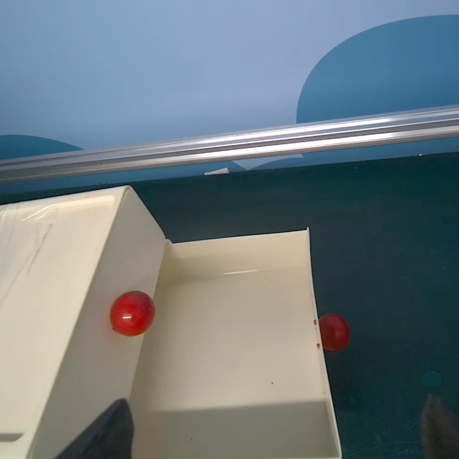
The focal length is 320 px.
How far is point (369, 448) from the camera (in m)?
0.321
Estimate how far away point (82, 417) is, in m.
0.207
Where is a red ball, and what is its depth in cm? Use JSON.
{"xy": [134, 307], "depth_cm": 24.5}
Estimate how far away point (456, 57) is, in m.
0.410
